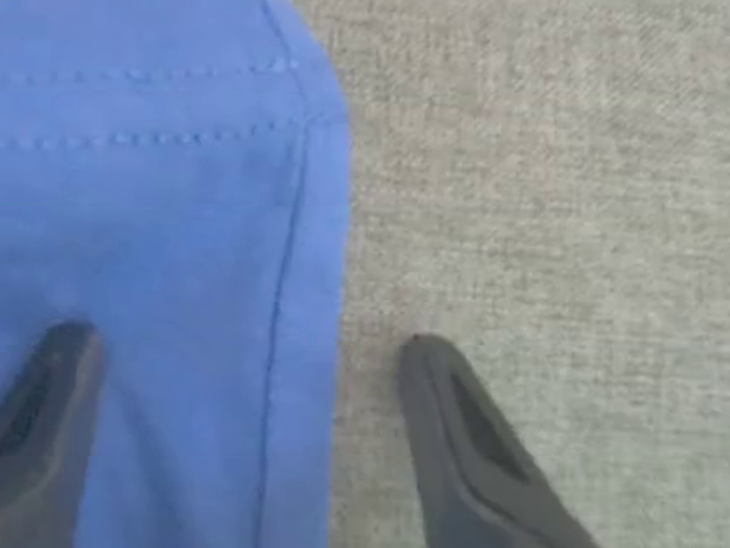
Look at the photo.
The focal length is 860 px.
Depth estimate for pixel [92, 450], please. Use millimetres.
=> 92 millimetres from the camera.
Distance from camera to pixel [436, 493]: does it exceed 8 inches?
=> No
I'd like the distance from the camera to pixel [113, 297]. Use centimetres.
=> Around 9.5 centimetres.
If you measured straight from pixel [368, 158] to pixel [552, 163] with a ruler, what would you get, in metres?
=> About 0.025 metres, straight-line.
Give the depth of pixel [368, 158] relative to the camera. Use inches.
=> Maybe 4.3 inches.
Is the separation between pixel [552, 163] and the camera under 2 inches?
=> No
